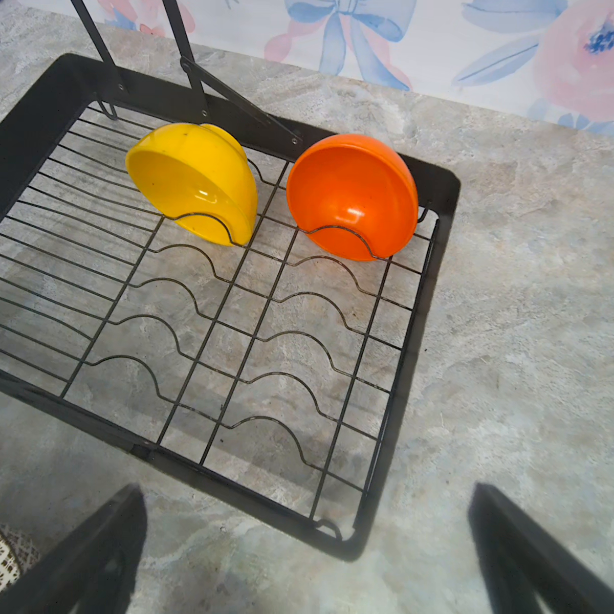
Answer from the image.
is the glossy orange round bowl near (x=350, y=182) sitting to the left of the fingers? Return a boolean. False
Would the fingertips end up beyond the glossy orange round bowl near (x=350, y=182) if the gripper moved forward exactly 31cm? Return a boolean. True
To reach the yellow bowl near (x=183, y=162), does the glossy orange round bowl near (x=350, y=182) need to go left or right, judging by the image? Left.
